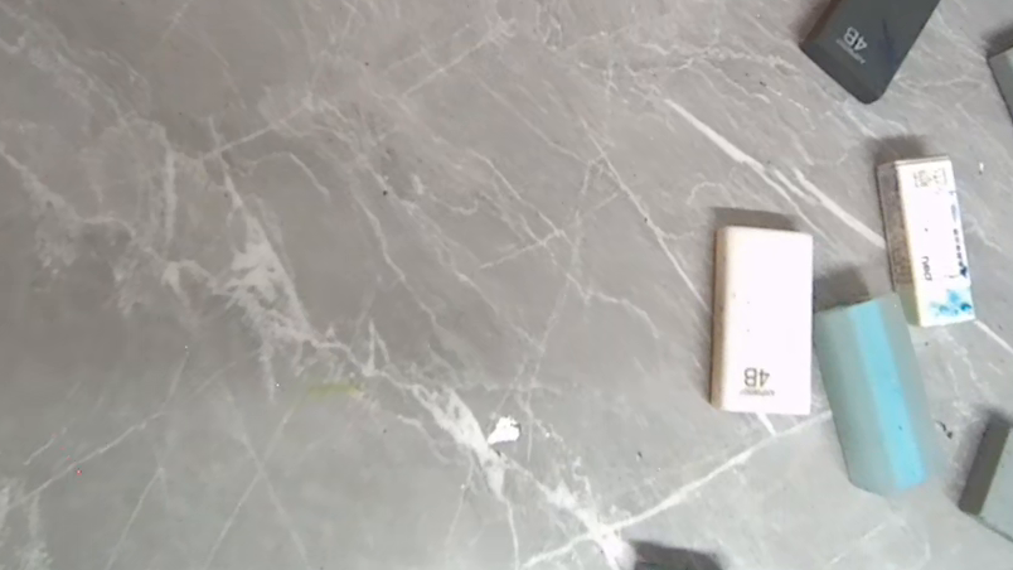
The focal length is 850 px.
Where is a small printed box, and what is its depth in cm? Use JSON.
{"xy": [919, 182], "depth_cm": 23.0}
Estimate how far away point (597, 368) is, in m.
0.22
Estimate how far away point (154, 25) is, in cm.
20.6
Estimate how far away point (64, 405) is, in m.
0.19
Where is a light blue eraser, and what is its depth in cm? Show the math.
Position in the image: (859, 334)
Edge pixels: (831, 409), (922, 385)
Size in pixels = √((922 − 831)² + (409 − 385)²) = 94 px
Physical size ≈ 2.4 cm
Depth = focal length × physical size / size in pixels = 850 × 2.4 / 94 = 21.7 cm
